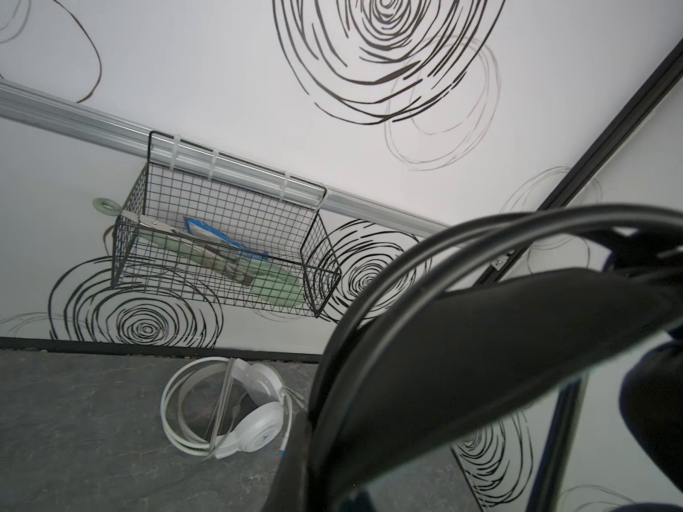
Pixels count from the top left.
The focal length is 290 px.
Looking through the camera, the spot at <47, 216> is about 16.2 inches away.
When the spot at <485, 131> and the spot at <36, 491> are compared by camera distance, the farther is the spot at <485, 131>.
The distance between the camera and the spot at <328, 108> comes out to 17.2 inches.
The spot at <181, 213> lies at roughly 17.1 inches from the camera.
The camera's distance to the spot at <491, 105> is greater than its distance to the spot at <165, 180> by 4.5 inches.
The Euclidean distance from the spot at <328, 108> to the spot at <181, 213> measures 10.9 inches.
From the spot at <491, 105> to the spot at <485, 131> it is 1.6 inches.
